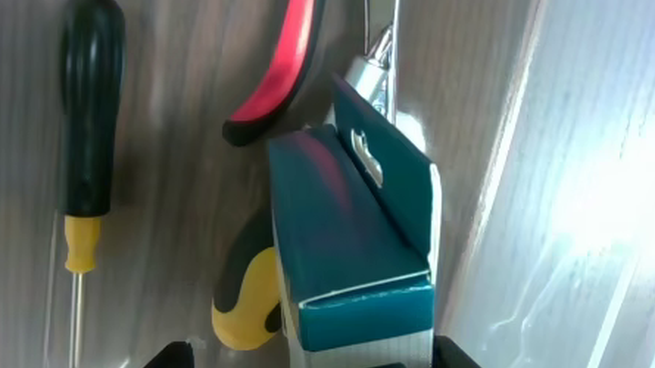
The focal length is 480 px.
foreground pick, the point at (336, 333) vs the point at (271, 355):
the point at (336, 333)
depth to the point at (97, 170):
167 mm
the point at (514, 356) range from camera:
181 mm
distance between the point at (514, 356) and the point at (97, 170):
168 mm
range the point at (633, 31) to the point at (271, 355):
172 mm
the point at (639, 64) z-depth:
160 mm
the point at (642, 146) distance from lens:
164 mm
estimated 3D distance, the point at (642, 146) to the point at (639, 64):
28 mm
